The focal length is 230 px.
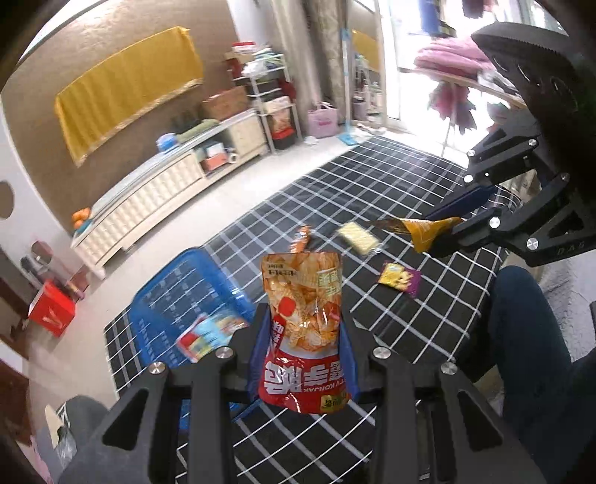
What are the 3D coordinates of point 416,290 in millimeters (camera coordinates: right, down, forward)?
(194, 69, 347)

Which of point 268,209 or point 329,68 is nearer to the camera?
point 268,209

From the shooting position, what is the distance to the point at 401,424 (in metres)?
0.041

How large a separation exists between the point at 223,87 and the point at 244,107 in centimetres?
32.0

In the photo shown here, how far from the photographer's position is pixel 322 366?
9.8 cm

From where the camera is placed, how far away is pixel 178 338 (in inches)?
13.48

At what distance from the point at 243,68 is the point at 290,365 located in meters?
1.817

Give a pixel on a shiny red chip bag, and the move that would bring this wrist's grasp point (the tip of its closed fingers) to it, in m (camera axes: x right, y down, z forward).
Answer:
[303, 328], offset (0.001, 0.002, -0.028)

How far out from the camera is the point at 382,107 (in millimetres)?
1542

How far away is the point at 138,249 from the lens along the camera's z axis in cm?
127.1

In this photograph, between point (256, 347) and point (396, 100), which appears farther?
point (396, 100)

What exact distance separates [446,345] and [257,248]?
0.405 meters

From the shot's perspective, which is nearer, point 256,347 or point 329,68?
point 256,347

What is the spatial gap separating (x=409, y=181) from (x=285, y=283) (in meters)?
0.555

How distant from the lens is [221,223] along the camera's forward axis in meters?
1.245

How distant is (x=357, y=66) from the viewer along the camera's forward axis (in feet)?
5.868

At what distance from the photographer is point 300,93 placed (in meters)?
1.518

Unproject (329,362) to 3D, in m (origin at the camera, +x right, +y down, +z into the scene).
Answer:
(0.013, 0.053, 0.098)
